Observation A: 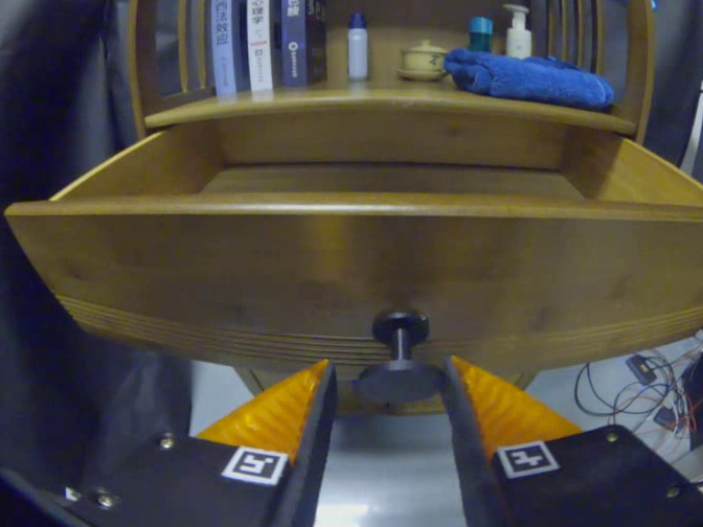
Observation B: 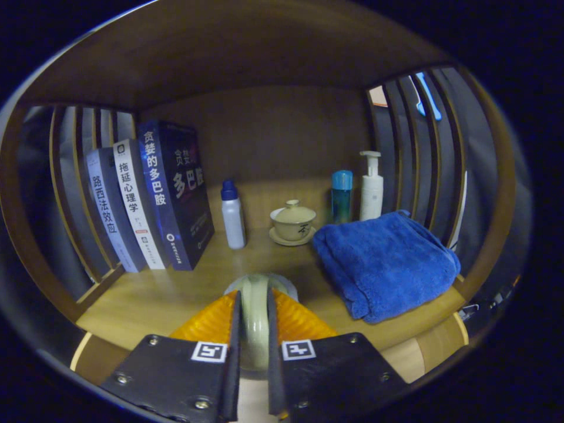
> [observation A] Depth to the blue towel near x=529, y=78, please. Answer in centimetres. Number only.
26.4
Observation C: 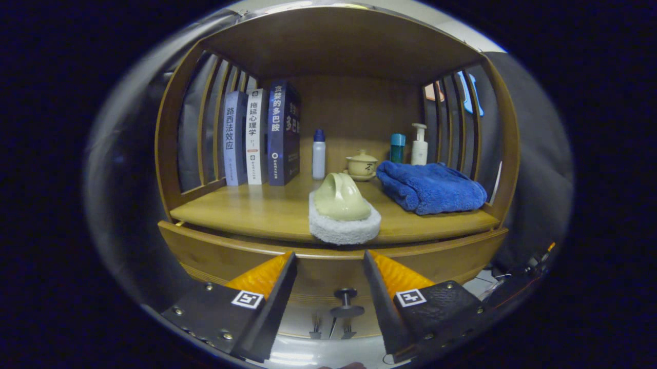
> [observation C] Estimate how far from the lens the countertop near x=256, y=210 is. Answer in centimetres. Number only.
21.3
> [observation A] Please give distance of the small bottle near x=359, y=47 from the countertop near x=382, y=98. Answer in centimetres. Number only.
27.0
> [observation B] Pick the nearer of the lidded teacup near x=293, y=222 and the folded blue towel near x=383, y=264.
folded blue towel
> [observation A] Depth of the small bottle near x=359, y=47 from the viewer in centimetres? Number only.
42.7
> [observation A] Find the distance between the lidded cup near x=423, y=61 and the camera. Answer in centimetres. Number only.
42.5
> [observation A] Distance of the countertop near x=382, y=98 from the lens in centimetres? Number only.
26.4
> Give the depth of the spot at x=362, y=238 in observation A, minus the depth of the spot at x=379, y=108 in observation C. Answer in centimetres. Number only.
-30.5
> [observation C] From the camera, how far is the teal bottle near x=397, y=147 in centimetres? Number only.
39.2
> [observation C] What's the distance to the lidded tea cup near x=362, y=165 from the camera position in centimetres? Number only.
38.2
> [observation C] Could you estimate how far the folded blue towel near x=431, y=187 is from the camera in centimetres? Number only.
20.5
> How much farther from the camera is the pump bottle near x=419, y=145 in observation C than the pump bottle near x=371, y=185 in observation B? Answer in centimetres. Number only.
5.3
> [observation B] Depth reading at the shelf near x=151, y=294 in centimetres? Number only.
20.2
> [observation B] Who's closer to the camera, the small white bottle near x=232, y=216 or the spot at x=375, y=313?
spot at x=375, y=313
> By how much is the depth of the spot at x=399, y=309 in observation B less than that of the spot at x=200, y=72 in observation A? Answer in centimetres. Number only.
23.7
